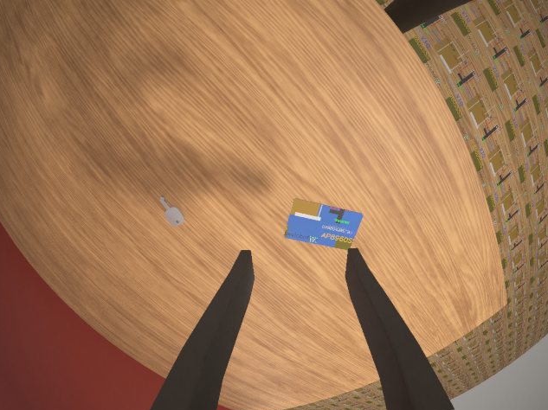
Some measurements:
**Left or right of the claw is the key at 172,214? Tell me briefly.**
The key at 172,214 is positioned to the gripper's left.

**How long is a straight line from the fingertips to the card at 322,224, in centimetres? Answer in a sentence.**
From the fingertips, the distance to the card at 322,224 comes to 14.1 cm.

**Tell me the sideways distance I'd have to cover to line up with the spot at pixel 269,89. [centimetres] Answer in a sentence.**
Measured sideways from the fingers, the position of the spot at pixel 269,89 is 2.9 cm to the left.

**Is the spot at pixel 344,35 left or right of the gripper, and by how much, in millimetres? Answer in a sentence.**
To line the gripper up with the spot at pixel 344,35, it needs to move 46 mm to the right.

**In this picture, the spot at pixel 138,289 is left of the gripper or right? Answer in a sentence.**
The spot at pixel 138,289 is positioned to the gripper's left.

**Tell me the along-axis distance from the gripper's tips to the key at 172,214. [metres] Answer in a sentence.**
Counting only the direction the gripper points, the key at 172,214 is ahead of the jaw tips by 0.130 m.

